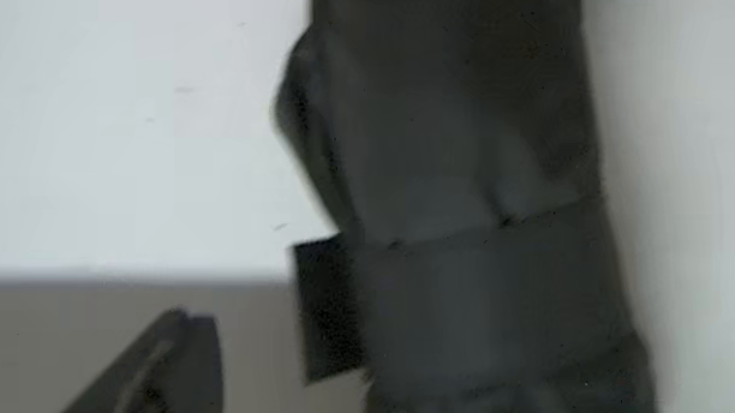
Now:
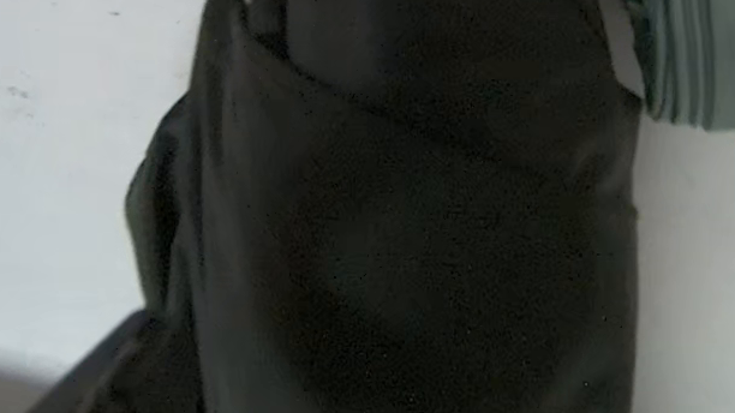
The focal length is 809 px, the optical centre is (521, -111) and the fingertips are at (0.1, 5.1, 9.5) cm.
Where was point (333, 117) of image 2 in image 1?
out of view
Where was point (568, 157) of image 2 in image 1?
out of view
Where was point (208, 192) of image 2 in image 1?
[329, 49]
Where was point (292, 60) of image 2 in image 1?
out of view
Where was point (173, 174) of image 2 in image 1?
[302, 68]
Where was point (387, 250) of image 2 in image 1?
[440, 32]
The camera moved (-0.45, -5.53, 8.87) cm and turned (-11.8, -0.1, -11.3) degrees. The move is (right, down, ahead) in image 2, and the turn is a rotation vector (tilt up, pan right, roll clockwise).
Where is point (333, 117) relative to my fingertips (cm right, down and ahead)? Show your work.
Same point in image 1: out of view, so can't triangulate
Estimated depth ≈ 10.8 cm
Right of the camera ≈ -2.5 cm
Down from the camera ≈ 2.8 cm
From the fingertips = (right, down, depth) − fingertips = (-2.5, 2.8, 10.8) − (0.1, 5.1, 9.5) = (-2.6, -2.3, 1.3) cm
Between the fingers? no
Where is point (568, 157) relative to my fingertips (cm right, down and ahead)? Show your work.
Same point in image 1: out of view, so can't triangulate
Estimated depth ≈ 10.6 cm
Right of the camera ≈ 0.6 cm
Down from the camera ≈ 3.3 cm
From the fingertips = (right, down, depth) − fingertips = (0.6, 3.3, 10.6) − (0.1, 5.1, 9.5) = (0.5, -1.8, 1.1) cm
Between the fingers? no
